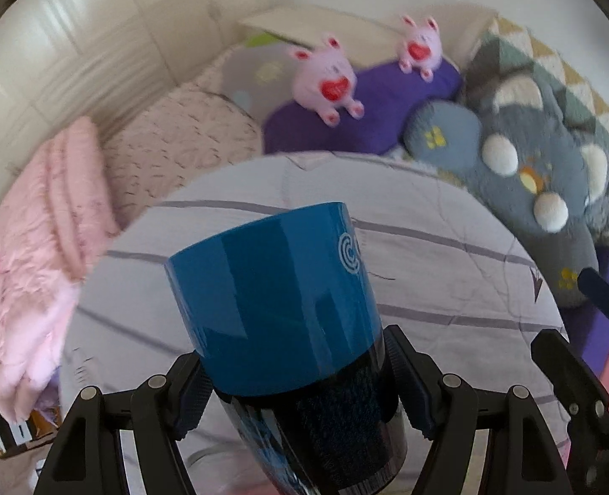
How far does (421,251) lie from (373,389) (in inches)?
5.46

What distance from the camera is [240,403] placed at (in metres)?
0.070

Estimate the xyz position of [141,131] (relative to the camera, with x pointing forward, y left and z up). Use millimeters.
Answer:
(918, 730, 537)

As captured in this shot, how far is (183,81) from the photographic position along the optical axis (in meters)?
1.303

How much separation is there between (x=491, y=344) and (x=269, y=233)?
0.641 feet

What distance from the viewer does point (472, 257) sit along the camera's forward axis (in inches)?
7.14

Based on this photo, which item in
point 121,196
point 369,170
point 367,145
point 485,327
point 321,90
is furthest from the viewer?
point 121,196

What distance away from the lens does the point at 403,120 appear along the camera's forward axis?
0.529 meters

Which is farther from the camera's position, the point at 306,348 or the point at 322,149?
the point at 322,149

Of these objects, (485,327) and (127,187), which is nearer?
(485,327)

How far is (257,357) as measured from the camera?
68 mm

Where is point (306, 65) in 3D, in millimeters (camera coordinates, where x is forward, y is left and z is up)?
(357, -4, 305)

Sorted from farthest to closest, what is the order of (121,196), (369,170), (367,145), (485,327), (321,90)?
(121,196) > (367,145) > (321,90) > (369,170) > (485,327)

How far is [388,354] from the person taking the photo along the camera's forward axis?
0.293 feet

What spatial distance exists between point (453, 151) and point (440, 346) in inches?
20.88

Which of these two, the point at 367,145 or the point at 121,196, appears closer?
the point at 367,145

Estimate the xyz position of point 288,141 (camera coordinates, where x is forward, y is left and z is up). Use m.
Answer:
(0.454, 0.029, 0.198)

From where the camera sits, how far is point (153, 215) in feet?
0.728

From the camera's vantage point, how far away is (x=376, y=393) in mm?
74

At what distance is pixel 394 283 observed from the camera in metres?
0.180

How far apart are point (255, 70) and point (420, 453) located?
104.9 centimetres

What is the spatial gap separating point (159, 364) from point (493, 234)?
306 mm

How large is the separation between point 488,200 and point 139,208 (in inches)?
41.28
